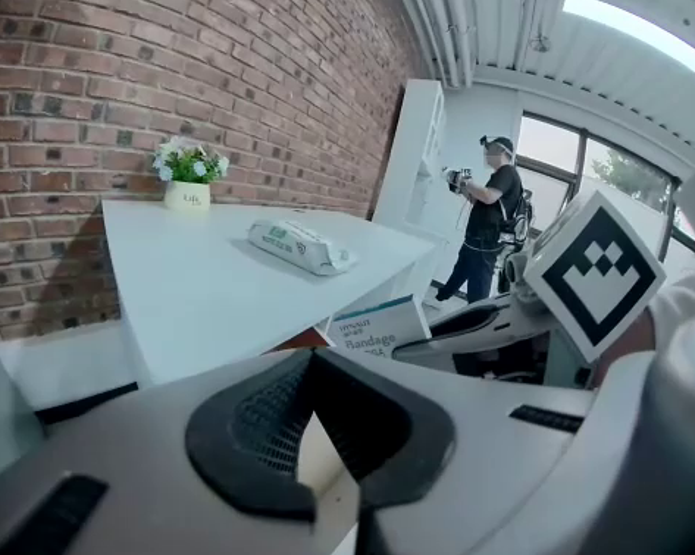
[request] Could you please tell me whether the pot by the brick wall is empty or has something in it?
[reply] The pot has flowers and green leaves in it.
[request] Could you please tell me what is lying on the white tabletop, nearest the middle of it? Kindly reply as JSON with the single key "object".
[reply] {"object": "white and green soft plastic packet"}
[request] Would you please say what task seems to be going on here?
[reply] A gripper seems to be handling a box labelled "Bandage" beside a white table.
[request] Who is nearer to the camera, the box seen at [379, 323] or point [373, 182]?
[reply] The box seen at [379, 323].
[request] Where along the depth axis is point [271, 251], counting from the camera?
[reply] 374 millimetres.
